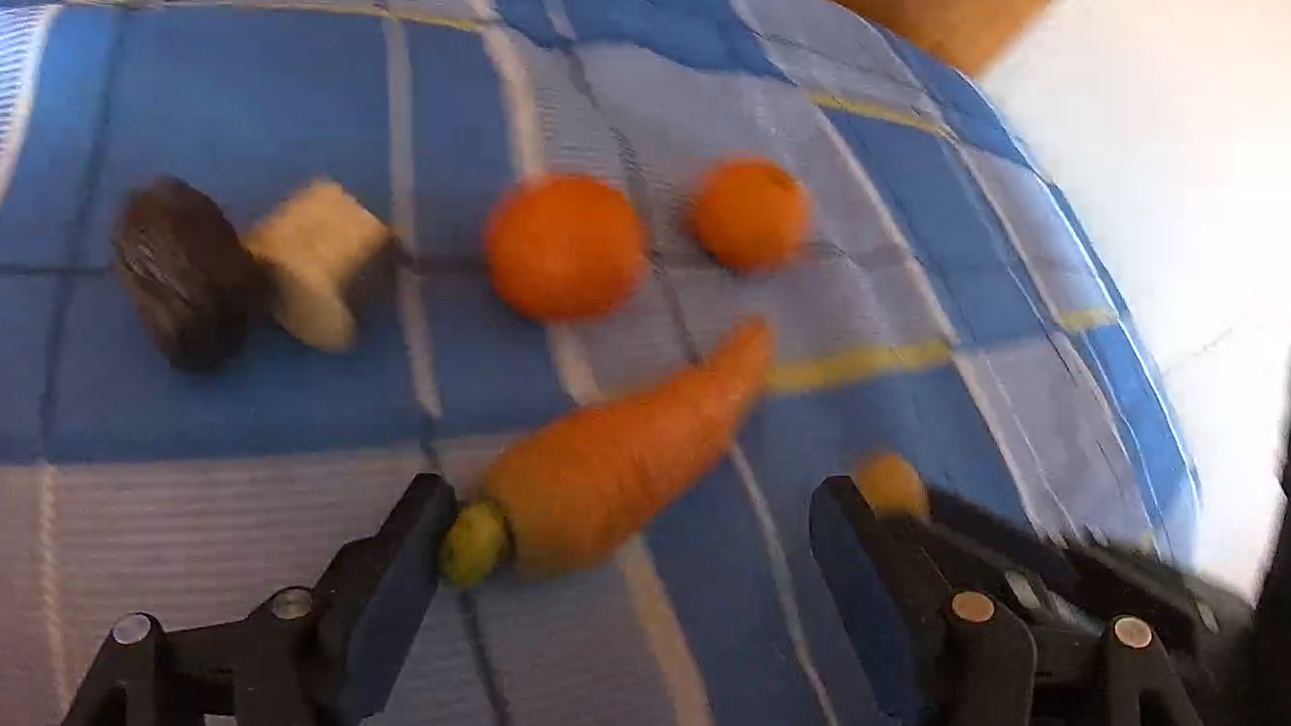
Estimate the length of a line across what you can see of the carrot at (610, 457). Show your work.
Physical size ≈ 2.8 cm
Opposite edges: (582, 409), (649, 521)
Size in the image = √((649 - 582)² + (521 - 409)²) = 131 px
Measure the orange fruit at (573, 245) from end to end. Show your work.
Physical size ≈ 3.9 cm
Opposite edges: (486, 254), (644, 238)
Size in the image = √((644 - 486)² + (254 - 238)²) = 159 px
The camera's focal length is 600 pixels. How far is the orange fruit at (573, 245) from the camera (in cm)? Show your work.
Distance = focal length × physical size / size in the image = 600 × 3.9 / 159 = 14.7 cm
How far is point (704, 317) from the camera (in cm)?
18.2
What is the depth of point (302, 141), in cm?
14.2
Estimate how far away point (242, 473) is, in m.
0.102
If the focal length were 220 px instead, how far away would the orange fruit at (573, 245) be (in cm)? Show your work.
Distance = focal length × physical size / size in the image = 220 × 3.9 / 159 = 5.4 cm
